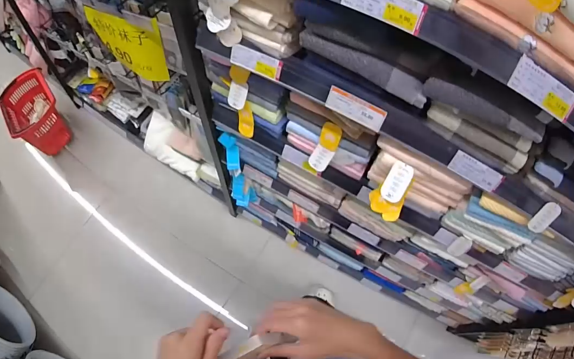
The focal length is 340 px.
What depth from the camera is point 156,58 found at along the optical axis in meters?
0.794

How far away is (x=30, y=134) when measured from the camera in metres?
1.288

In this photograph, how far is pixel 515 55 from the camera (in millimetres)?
291

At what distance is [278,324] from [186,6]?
0.510m

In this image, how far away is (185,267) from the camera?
215.4cm

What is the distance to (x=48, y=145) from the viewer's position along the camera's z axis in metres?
1.453

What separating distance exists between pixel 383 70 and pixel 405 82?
3.4cm

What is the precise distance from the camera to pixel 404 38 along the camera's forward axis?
1.174ft

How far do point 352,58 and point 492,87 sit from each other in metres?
0.197

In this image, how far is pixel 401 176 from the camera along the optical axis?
0.553 meters

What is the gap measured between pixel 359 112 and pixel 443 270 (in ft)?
2.011

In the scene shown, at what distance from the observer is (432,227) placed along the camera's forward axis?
703mm

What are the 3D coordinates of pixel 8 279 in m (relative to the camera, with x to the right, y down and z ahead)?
(-1.302, 0.559, 1.146)

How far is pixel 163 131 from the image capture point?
1.324m

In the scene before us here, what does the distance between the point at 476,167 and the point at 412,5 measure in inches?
11.01

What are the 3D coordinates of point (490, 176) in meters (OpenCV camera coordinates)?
(0.325, 0.008, 0.461)

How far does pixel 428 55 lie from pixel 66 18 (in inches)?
59.31

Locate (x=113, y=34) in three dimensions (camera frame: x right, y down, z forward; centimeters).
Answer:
(-47.5, -39.2, 76.7)
